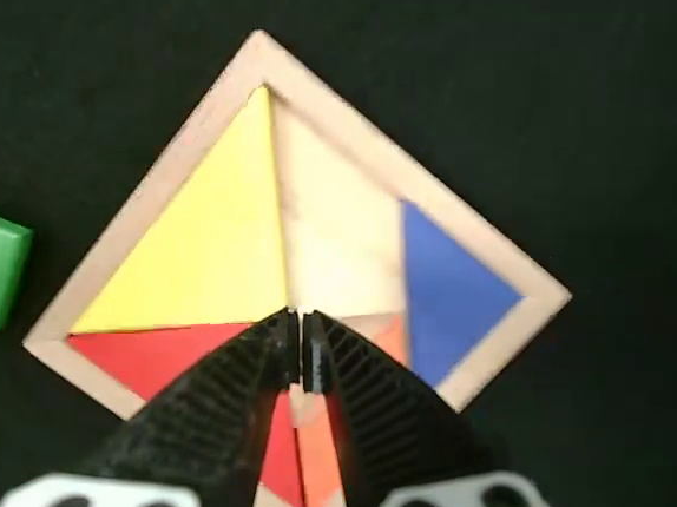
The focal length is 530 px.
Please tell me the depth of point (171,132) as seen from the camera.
6.6 inches

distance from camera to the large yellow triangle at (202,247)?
6.7 inches

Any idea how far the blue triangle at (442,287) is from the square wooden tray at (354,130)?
2.3 inches

